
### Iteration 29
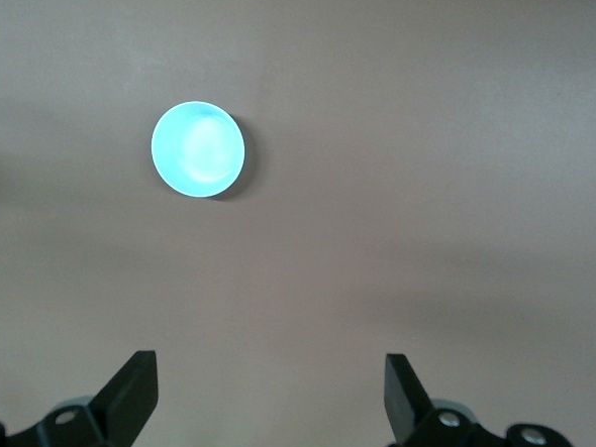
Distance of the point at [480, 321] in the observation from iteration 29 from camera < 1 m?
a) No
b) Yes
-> b

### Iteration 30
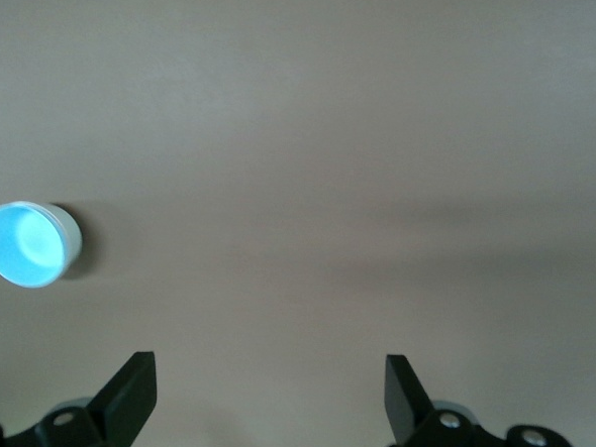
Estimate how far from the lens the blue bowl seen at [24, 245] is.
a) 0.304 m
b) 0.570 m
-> b
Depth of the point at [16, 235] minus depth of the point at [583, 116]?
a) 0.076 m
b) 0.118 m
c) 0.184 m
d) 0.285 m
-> a
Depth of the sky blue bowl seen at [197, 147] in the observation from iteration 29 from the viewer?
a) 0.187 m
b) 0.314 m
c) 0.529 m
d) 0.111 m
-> c
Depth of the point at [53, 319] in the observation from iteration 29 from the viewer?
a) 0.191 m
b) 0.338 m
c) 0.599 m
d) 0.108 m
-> c
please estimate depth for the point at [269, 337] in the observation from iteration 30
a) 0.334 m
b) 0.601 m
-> b
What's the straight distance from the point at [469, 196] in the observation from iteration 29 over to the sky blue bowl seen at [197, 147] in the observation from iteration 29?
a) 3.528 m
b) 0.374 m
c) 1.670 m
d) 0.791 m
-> b
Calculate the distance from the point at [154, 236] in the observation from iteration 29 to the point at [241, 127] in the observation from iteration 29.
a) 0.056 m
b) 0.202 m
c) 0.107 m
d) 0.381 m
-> b
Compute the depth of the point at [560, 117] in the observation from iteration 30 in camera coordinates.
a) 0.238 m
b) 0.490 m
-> b
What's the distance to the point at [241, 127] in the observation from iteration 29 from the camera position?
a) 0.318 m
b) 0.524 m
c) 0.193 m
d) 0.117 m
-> b
